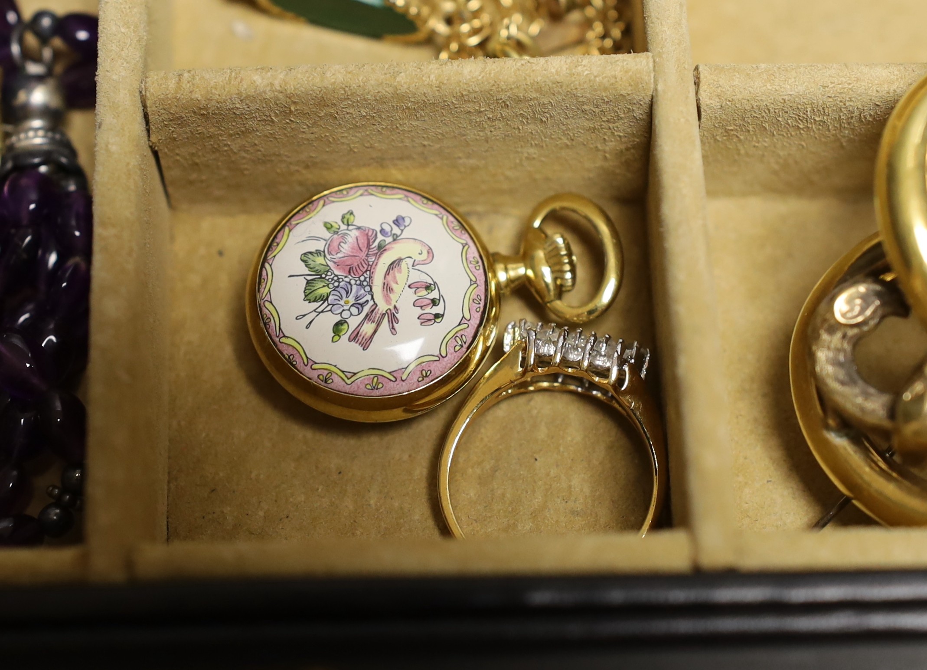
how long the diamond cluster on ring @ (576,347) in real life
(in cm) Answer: 1.4 centimeters.
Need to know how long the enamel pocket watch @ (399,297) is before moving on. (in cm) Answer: 3.6 centimeters.
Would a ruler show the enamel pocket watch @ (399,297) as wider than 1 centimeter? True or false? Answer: True.
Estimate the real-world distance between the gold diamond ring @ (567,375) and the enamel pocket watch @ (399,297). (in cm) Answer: 1.9 centimeters.
